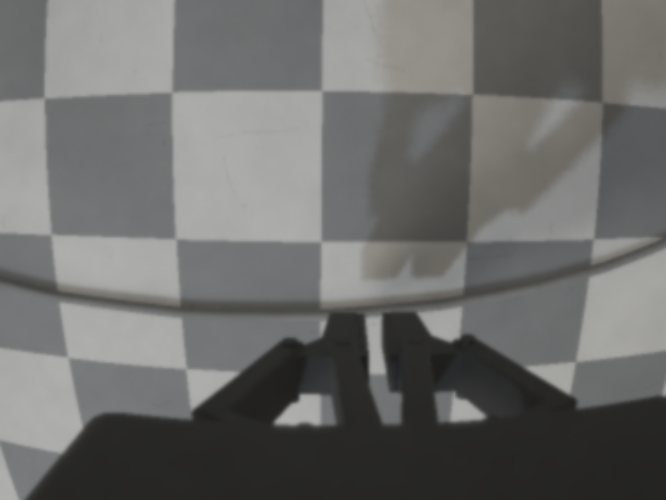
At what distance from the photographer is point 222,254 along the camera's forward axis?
0.190m

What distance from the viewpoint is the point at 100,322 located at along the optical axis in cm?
19.8

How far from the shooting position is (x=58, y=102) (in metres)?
0.175

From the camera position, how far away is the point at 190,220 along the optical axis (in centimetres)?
18.7

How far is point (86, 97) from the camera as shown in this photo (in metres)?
0.175

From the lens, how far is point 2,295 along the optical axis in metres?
0.195

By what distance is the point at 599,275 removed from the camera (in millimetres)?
194

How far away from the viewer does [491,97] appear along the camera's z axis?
0.176m

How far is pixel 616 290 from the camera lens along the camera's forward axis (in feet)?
0.644
